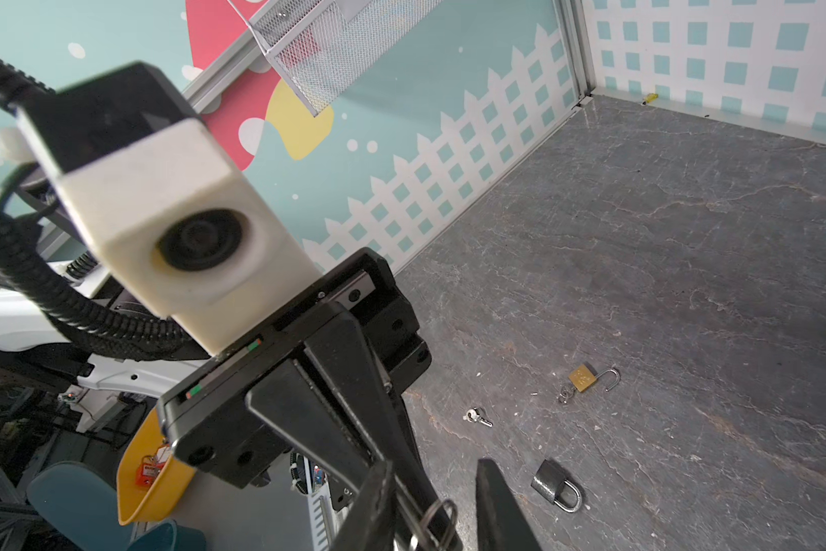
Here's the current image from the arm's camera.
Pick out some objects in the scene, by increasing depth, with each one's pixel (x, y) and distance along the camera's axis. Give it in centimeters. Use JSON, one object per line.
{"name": "black padlock", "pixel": [550, 479], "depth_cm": 37.0}
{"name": "brass padlock", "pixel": [582, 378], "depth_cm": 41.0}
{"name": "yellow plastic bin", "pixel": [136, 503], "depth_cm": 67.0}

